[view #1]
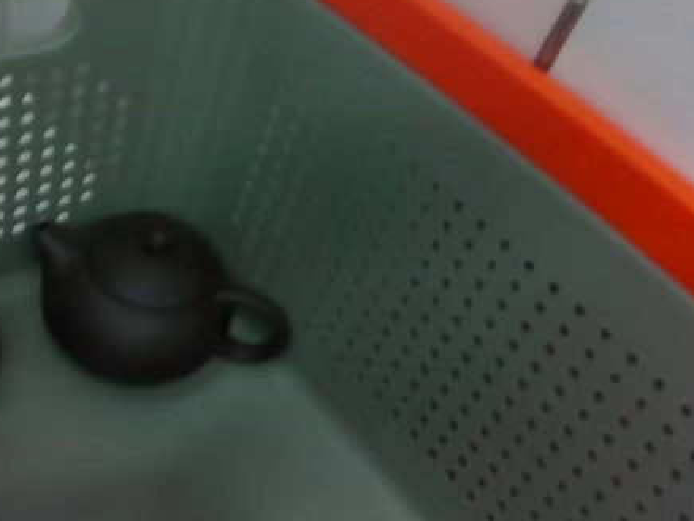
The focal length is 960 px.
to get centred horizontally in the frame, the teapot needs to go right.
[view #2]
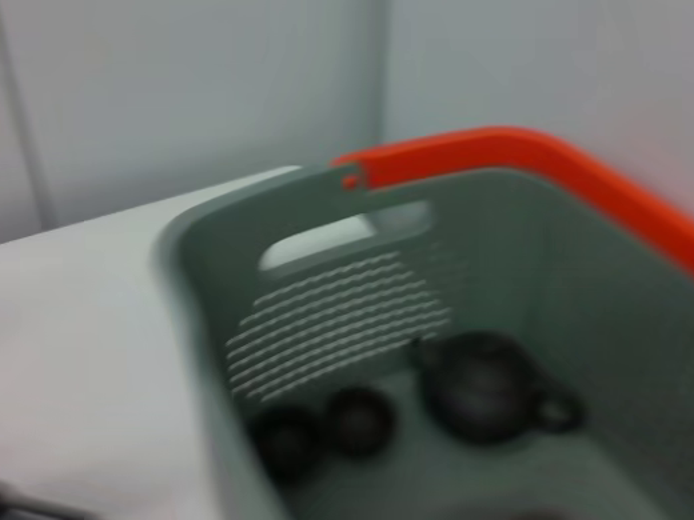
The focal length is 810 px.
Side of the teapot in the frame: right.
